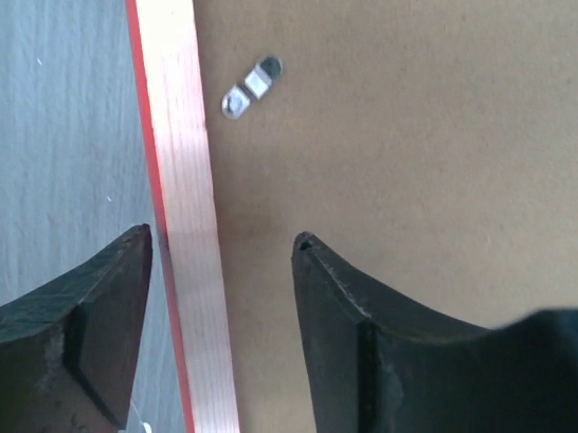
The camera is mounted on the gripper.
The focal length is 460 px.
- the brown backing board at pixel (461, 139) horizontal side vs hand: right
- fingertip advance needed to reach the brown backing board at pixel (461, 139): 0.032 meters
